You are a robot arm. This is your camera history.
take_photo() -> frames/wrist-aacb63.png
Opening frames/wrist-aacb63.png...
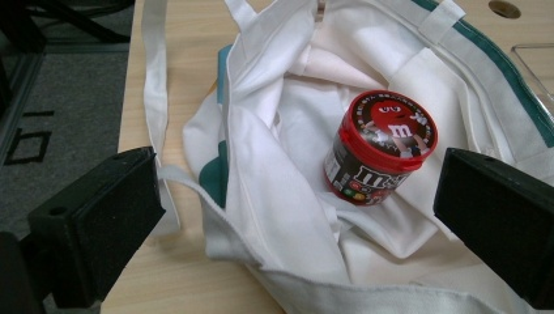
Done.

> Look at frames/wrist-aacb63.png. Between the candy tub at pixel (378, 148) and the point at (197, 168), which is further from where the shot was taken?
The point at (197, 168).
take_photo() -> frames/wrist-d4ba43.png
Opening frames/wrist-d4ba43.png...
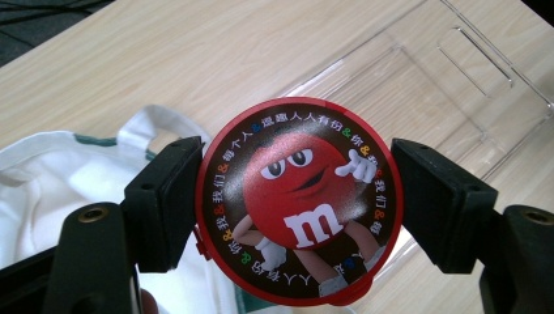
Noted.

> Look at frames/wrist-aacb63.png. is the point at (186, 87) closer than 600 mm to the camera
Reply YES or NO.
YES.
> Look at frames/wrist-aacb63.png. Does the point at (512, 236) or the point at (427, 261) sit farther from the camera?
The point at (427, 261).
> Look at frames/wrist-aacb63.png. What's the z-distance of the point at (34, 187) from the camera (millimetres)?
~851 mm.
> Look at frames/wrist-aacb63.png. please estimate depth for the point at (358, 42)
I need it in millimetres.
~298 mm.
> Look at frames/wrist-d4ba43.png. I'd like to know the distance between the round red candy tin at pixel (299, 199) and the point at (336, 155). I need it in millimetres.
~16 mm.
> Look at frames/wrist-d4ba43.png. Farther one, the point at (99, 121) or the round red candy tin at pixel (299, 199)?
The point at (99, 121).
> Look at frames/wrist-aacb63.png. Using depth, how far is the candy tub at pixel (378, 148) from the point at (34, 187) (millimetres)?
~1045 mm.
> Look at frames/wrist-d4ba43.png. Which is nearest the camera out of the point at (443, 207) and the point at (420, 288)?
The point at (443, 207).
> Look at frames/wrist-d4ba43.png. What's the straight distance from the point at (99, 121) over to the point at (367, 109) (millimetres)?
~300 mm.
